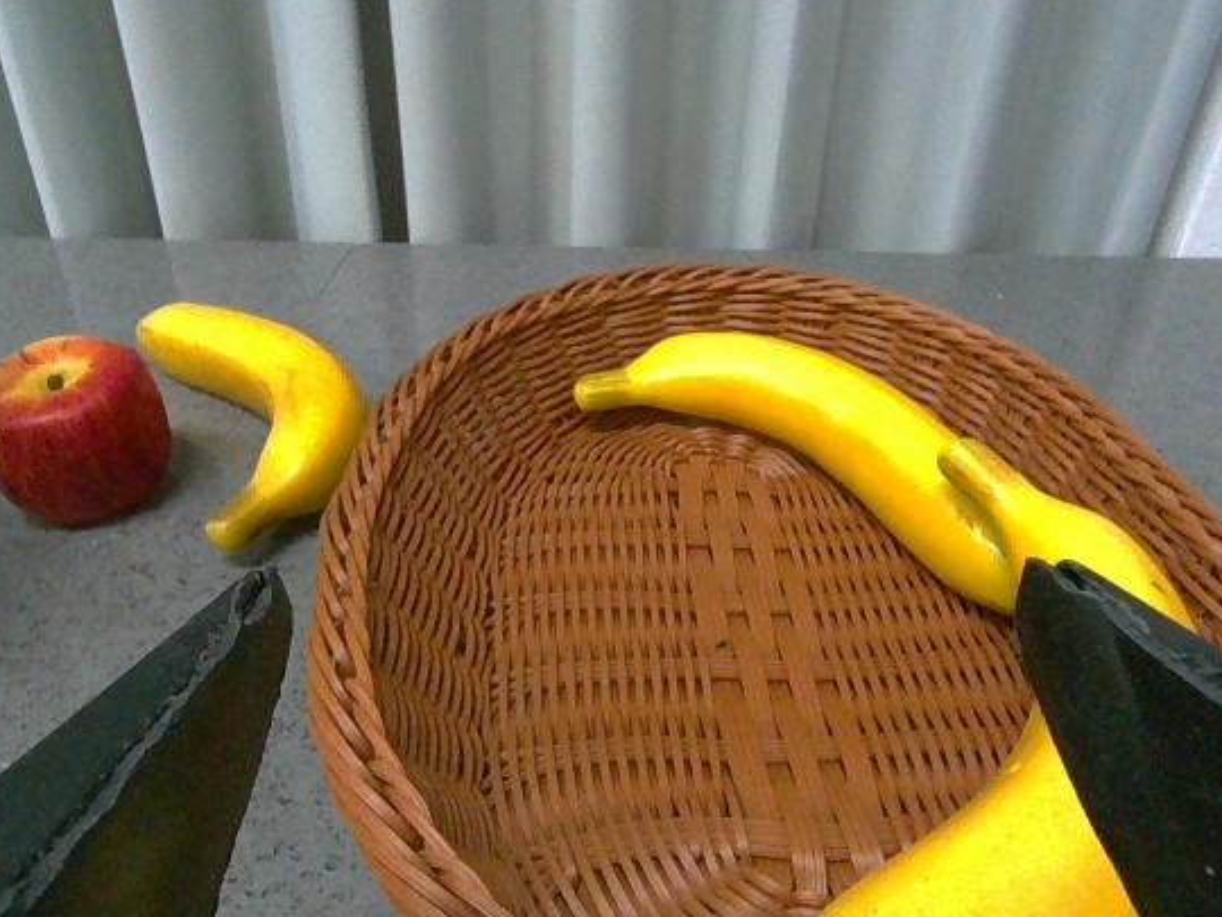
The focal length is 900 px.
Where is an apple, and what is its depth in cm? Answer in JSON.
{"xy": [66, 413], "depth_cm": 33.0}
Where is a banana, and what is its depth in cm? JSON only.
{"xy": [238, 356], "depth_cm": 40.8}
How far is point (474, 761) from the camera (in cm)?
24.5
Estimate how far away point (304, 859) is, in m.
0.237
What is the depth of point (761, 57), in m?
0.579
